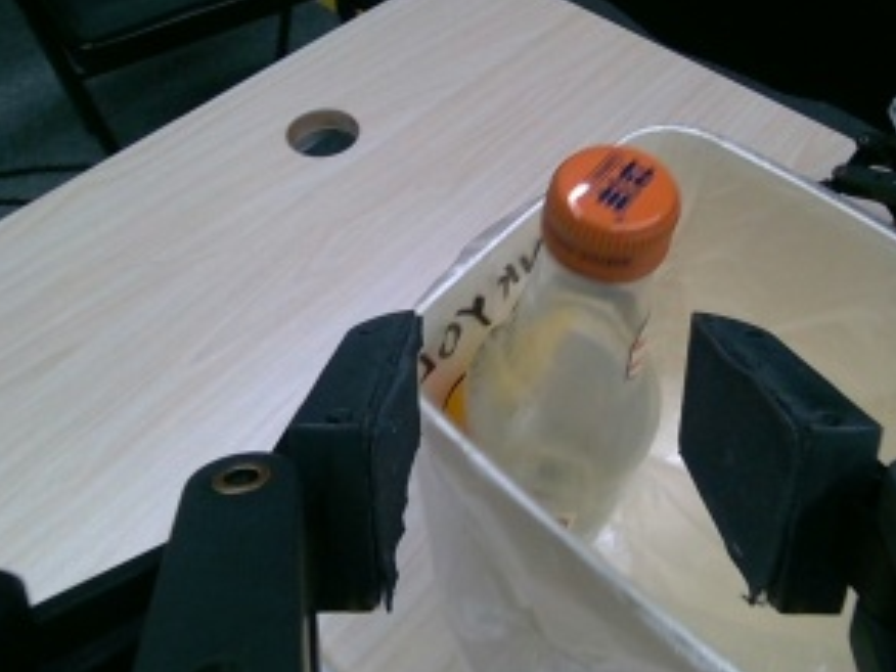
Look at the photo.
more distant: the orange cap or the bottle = the bottle
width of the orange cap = 2.7 cm
